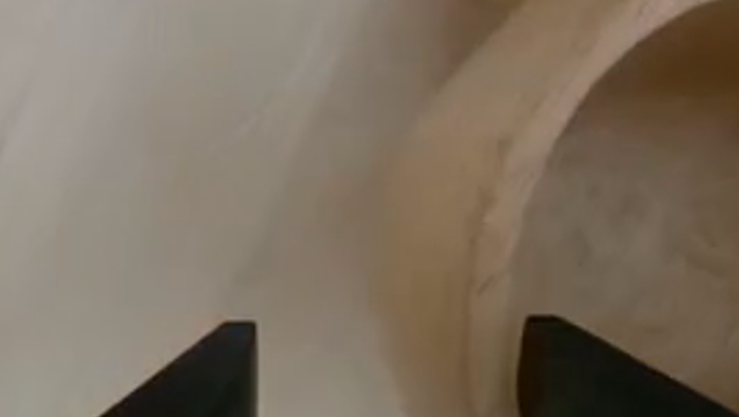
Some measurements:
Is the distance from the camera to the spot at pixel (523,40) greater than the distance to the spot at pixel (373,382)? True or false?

false

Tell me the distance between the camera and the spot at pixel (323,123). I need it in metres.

approx. 0.170 meters

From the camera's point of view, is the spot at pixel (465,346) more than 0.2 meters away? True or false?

false

